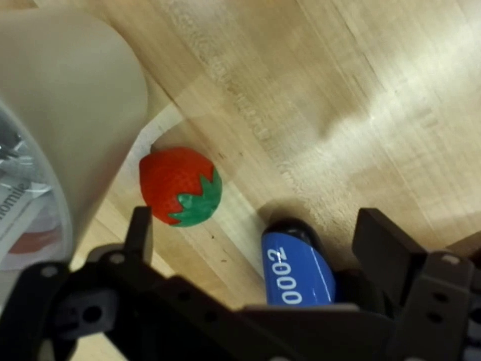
### Does a 2cm opening suffice to grasp the strawberry across its width?
No

